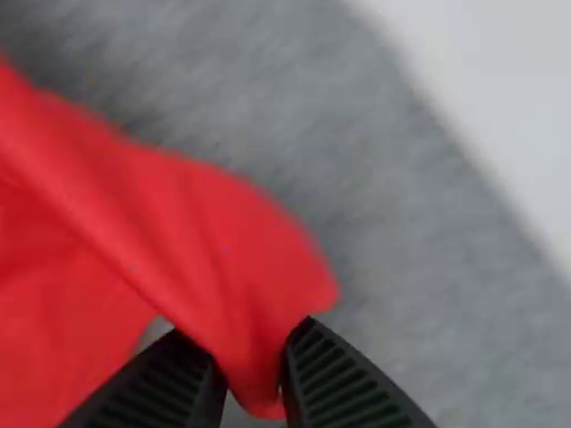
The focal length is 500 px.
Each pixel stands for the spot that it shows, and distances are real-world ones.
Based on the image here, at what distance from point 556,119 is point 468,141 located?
2.38 inches

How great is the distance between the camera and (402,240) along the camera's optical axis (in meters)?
0.342

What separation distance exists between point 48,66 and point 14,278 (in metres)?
0.094

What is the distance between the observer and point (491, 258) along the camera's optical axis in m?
0.389

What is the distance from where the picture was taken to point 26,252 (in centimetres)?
20.4

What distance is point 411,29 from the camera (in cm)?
32.2

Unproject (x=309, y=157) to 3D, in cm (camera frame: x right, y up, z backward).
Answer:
(1.4, 3.4, -30.3)

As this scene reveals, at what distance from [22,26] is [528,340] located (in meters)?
0.402

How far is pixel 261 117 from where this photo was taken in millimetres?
287

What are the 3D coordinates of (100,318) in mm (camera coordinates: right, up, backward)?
(-77, -44, -213)

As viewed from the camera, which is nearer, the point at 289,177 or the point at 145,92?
the point at 145,92

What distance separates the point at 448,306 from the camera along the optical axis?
0.363m

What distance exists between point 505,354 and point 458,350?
5.3cm

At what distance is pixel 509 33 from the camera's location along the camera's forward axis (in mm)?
293

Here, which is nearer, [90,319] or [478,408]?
[90,319]

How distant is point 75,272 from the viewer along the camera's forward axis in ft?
0.693

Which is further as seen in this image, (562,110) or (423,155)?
(423,155)

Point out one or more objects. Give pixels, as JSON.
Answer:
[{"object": "red shirt", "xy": [92, 256]}]
